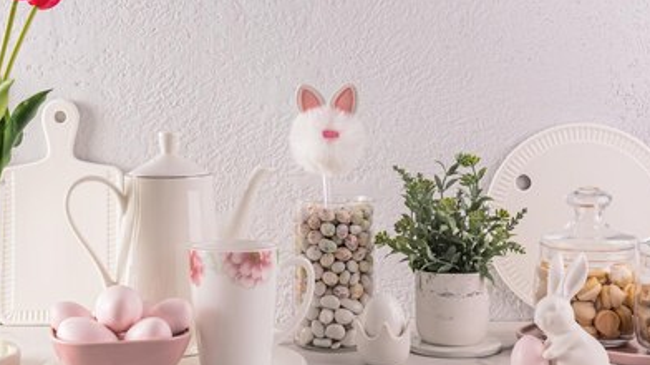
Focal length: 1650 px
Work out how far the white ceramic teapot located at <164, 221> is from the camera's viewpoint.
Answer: around 163.9 cm
